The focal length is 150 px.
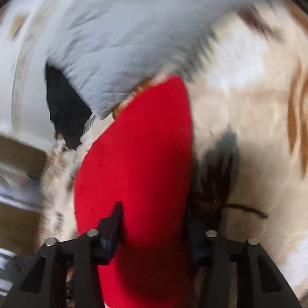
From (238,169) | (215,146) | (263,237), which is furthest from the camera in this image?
(215,146)

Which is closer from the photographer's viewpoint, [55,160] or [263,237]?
[263,237]

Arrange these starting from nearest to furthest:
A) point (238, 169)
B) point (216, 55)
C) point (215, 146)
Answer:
point (238, 169), point (215, 146), point (216, 55)

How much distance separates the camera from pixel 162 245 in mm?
86

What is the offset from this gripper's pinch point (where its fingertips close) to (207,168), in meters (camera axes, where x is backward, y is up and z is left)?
(-0.002, 0.035, -0.052)

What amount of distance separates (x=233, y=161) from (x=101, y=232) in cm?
11.4

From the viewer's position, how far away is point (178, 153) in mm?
128

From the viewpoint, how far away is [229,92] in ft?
0.427

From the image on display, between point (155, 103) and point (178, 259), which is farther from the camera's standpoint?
point (155, 103)

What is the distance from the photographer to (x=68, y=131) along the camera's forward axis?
48.1cm

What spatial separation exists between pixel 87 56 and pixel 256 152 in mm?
328

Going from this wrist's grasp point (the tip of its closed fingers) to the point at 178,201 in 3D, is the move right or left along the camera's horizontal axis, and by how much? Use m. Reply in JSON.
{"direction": "right", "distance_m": 0.021}

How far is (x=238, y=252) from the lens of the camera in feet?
0.192

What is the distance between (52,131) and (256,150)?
134.5cm

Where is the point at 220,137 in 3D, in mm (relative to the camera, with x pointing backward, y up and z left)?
(-126, 16, -62)

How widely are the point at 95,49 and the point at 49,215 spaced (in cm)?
67.5

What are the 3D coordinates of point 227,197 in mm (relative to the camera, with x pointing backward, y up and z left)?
(-105, -35, -61)

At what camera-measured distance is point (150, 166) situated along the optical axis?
0.396ft

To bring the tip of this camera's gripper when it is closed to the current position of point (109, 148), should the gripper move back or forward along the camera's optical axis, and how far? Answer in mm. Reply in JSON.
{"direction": "forward", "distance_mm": 46}

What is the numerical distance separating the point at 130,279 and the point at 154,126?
0.140 m

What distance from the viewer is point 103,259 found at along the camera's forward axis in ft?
0.205

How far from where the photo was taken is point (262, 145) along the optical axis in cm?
9.5

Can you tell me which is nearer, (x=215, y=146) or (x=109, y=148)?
(x=215, y=146)

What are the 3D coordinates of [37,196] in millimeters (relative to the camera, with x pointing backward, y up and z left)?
(-956, -356, 1050)

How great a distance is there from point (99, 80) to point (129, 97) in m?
0.071

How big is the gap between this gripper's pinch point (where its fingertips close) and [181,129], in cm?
8.0

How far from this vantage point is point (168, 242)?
88mm
